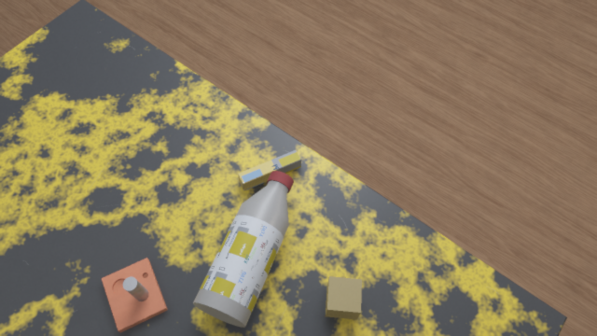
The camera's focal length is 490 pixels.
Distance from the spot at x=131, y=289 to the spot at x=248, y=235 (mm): 131 mm
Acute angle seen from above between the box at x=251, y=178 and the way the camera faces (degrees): 63 degrees
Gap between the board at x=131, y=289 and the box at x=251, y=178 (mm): 139 mm
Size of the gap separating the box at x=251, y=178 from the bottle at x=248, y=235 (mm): 9 mm
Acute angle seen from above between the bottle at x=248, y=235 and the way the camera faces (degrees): 21 degrees
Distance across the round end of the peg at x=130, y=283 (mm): 15 mm
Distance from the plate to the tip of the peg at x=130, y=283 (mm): 47 mm
